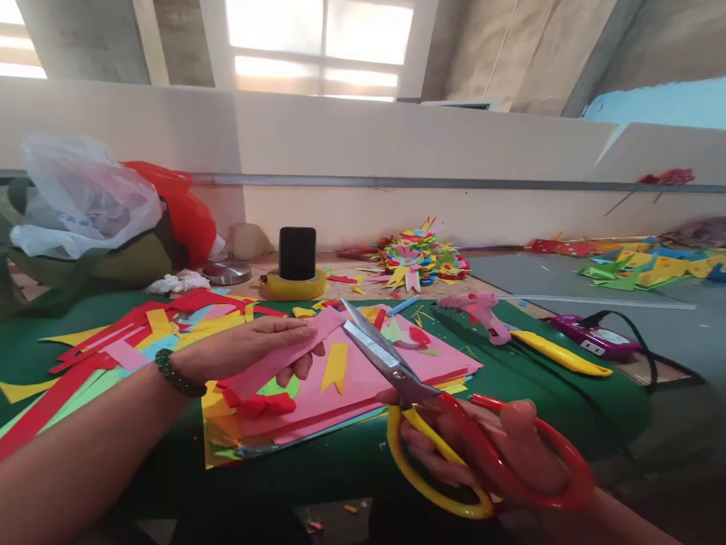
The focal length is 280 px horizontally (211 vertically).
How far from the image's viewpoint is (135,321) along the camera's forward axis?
0.378 m

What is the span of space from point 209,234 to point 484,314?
1.901 ft

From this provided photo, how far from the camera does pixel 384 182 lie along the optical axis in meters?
0.744

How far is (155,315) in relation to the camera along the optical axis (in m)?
0.403

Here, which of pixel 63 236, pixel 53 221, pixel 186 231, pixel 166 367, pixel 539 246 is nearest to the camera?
pixel 166 367

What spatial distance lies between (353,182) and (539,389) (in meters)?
0.632

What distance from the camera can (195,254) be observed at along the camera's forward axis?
0.628m

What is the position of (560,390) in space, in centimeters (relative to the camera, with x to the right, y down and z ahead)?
(23.2, 18.8, 38.2)

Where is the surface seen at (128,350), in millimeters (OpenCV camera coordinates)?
(-314, 140, 322)

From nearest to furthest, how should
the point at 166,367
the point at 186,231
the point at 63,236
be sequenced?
the point at 166,367 < the point at 63,236 < the point at 186,231

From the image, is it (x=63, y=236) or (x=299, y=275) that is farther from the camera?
(x=299, y=275)

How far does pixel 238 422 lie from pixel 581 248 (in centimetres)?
118.4

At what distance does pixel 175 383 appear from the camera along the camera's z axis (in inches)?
7.73

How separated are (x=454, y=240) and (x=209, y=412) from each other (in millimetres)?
912

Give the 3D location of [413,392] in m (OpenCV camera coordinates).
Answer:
(0.040, 0.129, 0.235)

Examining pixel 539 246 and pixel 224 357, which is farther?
pixel 539 246

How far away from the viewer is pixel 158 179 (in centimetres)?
39.7

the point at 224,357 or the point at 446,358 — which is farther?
the point at 446,358

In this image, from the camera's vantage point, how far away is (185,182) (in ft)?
1.384

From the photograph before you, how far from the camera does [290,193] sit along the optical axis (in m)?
0.982

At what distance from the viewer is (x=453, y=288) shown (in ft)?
2.209

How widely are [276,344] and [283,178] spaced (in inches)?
22.05

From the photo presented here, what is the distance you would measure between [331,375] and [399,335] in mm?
140
